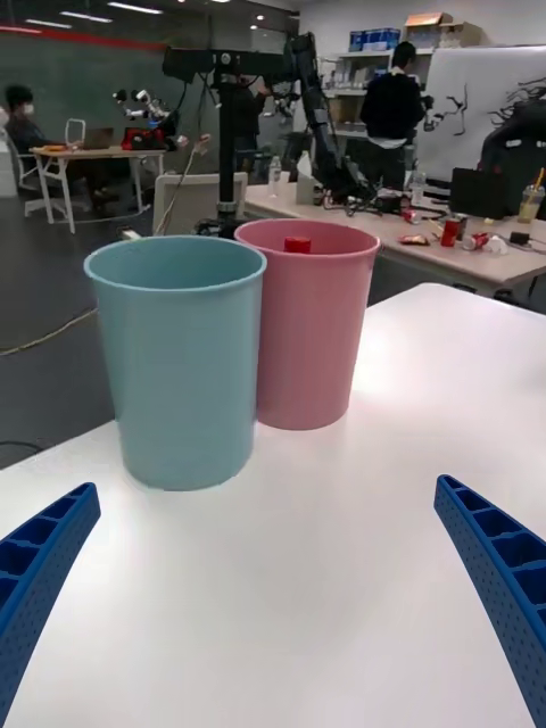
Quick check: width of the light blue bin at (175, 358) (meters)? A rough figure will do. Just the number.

0.14

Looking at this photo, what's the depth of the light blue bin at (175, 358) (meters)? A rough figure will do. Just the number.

0.38

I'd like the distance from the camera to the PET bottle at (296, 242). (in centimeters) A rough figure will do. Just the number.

52

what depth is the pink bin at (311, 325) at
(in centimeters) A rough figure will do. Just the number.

48

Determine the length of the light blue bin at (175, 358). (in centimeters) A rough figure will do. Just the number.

27

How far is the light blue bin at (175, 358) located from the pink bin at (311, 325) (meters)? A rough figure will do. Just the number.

0.17

